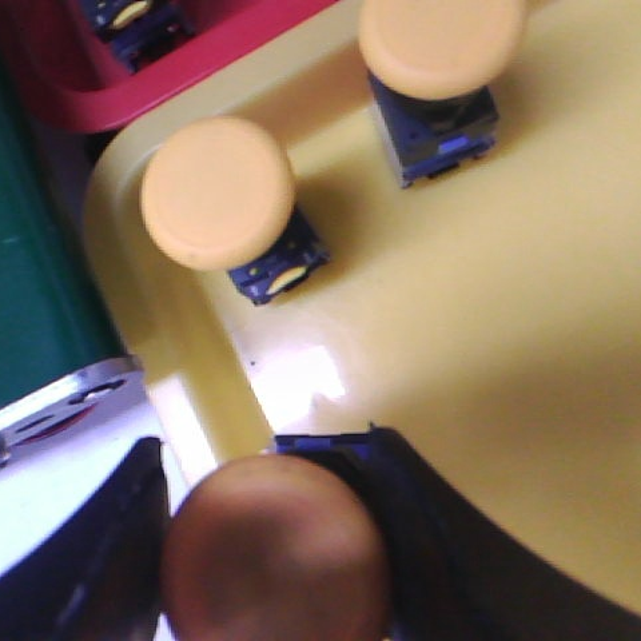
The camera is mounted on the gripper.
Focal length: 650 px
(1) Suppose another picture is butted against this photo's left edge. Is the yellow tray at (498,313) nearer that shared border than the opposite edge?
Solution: no
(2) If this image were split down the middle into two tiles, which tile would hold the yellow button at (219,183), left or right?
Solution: left
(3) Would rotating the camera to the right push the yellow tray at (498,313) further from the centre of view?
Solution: no
